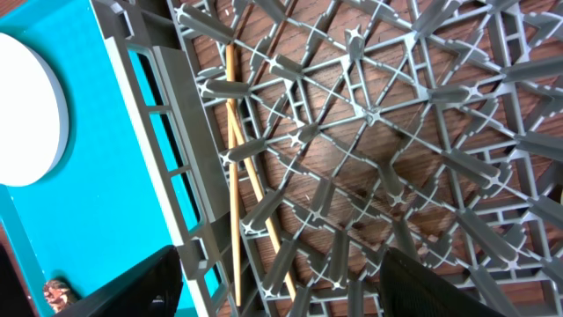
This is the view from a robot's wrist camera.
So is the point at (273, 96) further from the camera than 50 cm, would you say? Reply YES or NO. NO
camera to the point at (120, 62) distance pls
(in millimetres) 184 mm
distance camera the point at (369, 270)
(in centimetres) 28.2 cm
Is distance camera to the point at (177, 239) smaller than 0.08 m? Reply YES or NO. NO
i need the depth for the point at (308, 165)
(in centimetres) 28.2 cm
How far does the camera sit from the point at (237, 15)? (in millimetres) 260 mm
